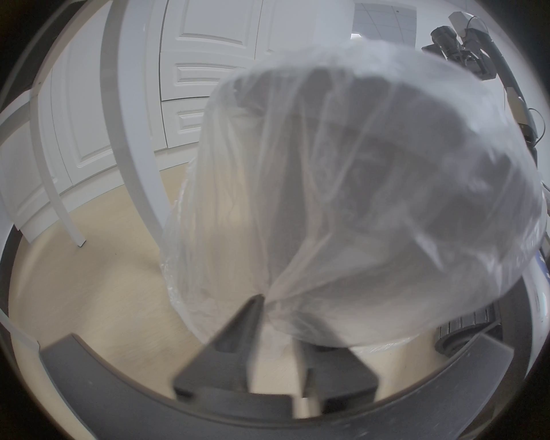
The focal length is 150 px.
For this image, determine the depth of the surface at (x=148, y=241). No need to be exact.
26 cm
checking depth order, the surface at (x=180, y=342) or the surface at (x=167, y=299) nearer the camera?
The surface at (x=180, y=342)
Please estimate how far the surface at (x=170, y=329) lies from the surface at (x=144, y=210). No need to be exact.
17 cm
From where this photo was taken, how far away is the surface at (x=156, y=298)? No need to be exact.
18 cm
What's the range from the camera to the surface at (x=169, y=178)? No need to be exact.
46 cm
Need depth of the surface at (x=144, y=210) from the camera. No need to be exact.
11 cm
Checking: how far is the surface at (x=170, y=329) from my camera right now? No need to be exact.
15 cm
